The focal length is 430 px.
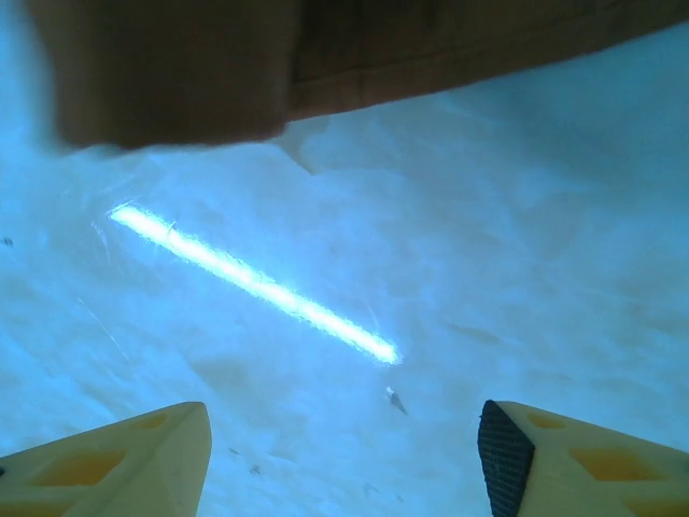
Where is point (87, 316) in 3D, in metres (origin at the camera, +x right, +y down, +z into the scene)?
(-0.113, 0.023, 0.185)

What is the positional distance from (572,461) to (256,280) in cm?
13.2

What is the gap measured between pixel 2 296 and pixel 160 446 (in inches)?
6.59

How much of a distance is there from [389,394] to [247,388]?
6.4 centimetres

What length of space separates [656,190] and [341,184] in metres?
0.110

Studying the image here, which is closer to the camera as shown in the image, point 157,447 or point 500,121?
point 157,447

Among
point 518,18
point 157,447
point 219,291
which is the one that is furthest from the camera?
point 219,291

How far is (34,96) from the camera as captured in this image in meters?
0.152

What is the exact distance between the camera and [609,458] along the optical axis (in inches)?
2.50

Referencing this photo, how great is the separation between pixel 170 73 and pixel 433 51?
8.9 centimetres

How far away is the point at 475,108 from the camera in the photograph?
0.142 metres

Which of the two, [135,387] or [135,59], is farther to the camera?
[135,387]

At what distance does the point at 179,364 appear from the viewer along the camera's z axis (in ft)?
0.624

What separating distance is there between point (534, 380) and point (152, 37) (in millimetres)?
196

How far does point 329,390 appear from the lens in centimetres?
18.9

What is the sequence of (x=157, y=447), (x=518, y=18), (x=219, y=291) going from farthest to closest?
(x=219, y=291)
(x=518, y=18)
(x=157, y=447)

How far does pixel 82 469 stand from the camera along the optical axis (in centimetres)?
6.4

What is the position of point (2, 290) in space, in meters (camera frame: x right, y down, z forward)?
(-0.150, 0.012, 0.183)

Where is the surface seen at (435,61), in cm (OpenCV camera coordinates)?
(3.0, -6.5, 13.7)

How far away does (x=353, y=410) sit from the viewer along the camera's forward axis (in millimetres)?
192

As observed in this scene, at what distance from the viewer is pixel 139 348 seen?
0.619ft

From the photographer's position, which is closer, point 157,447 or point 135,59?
point 157,447

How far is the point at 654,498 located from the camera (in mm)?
53
